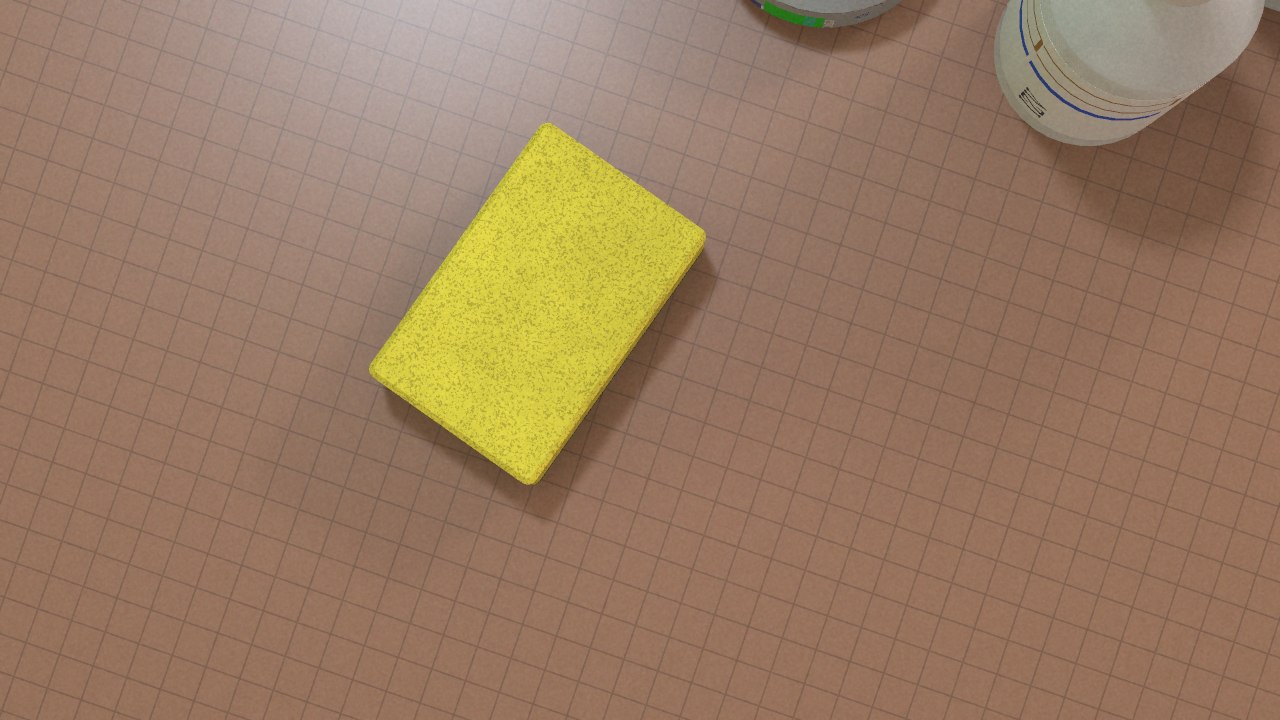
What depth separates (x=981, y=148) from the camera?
873 mm

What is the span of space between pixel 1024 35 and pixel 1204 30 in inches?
3.38

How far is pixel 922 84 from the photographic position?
0.88 m

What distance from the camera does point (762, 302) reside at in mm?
871

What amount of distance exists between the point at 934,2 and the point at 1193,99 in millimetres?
98

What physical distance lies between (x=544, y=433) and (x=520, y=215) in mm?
74

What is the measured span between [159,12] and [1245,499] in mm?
423

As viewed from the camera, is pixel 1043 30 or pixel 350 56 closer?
pixel 1043 30

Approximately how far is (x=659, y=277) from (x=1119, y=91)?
0.549 ft

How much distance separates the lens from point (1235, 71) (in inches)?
34.43

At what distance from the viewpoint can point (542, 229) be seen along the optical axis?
0.83 meters

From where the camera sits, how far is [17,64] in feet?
2.87

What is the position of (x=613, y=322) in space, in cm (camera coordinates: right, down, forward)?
(-0.9, -1.3, 83.1)

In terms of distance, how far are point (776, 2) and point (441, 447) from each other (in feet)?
0.64

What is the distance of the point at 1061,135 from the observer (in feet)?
2.83

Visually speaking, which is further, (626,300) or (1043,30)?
(626,300)

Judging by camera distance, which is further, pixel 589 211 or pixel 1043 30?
pixel 589 211

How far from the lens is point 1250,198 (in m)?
0.87

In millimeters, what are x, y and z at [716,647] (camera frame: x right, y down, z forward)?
(27, 101, 864)

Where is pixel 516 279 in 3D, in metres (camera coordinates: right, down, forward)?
(-0.042, -0.027, 0.832)

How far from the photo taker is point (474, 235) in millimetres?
833
